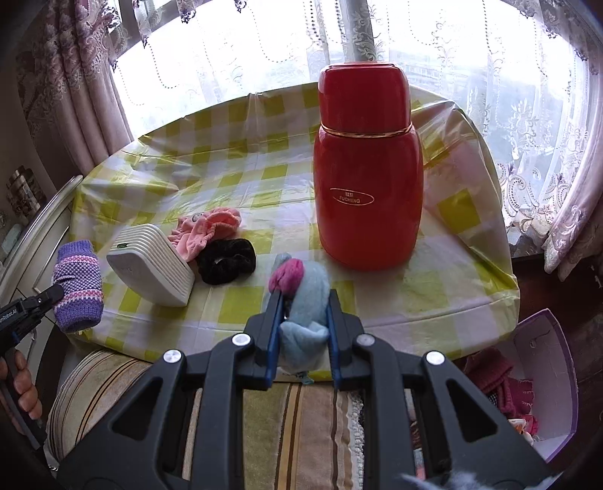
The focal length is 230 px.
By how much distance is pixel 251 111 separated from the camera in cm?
55.8

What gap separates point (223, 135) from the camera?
58.0 cm

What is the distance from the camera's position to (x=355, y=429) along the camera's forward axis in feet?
0.53

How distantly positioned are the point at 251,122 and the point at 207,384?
630mm

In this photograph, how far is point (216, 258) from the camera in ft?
1.04

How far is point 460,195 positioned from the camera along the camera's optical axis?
274 millimetres

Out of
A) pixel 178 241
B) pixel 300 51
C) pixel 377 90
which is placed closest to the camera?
pixel 377 90

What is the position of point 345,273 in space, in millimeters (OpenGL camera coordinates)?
(51, -49, -287)

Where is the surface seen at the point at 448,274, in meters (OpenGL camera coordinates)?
(0.183, -0.051, -0.252)

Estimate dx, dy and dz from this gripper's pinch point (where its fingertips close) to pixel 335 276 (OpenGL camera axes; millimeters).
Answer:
(37, -16, -157)

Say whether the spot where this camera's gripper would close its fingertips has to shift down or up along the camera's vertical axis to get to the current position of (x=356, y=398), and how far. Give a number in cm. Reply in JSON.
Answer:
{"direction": "down", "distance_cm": 14.1}

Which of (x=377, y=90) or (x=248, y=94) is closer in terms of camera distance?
(x=377, y=90)

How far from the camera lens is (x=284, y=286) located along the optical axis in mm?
112

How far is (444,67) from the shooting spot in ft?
1.48

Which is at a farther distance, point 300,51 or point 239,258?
point 300,51

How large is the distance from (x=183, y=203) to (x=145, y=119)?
17.19 inches

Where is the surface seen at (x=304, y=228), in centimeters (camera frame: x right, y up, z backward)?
(-0.1, 0.9, -36.1)

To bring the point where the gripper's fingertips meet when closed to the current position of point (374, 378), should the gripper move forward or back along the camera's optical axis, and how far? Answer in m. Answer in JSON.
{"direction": "back", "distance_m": 0.073}

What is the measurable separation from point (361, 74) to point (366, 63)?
0.91 inches

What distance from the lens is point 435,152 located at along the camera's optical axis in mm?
303

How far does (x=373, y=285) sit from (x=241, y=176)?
1.327 feet

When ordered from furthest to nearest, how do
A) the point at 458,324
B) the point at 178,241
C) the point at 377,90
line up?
the point at 178,241
the point at 458,324
the point at 377,90

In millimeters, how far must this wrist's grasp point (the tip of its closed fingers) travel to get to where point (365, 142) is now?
139

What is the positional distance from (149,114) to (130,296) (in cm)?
63.5

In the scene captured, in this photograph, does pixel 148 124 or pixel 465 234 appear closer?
pixel 465 234

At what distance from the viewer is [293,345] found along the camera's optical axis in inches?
3.66

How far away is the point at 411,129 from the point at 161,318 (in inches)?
15.53
